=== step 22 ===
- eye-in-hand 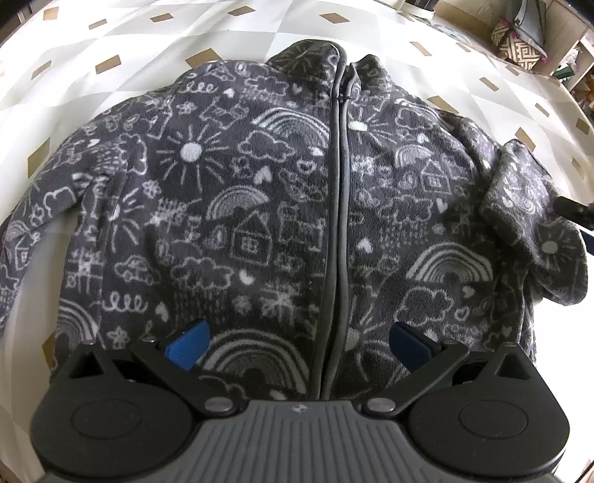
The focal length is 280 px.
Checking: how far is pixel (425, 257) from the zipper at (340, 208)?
7.0cm

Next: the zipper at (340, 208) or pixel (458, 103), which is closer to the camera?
the zipper at (340, 208)

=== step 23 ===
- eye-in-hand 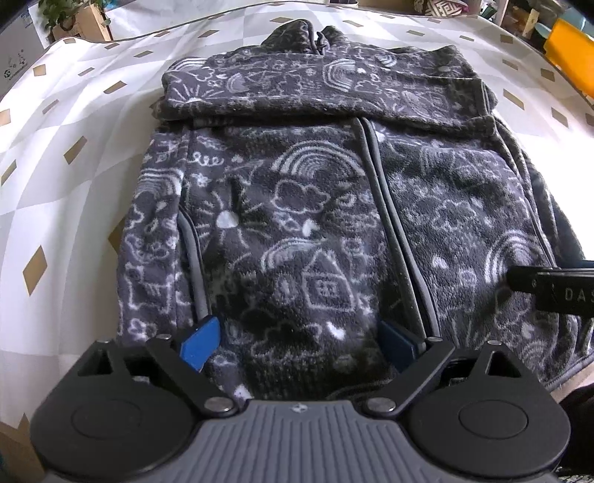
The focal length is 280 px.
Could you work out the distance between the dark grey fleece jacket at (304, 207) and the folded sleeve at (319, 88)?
13.7cm

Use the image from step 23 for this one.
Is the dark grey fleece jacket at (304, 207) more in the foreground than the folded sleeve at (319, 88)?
yes

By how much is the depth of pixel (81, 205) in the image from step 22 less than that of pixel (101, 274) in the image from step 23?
2.6cm

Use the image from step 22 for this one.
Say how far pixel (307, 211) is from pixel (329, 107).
10.7cm

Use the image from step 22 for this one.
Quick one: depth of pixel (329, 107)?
21.7cm

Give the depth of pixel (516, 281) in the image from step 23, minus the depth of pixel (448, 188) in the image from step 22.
-5.8cm

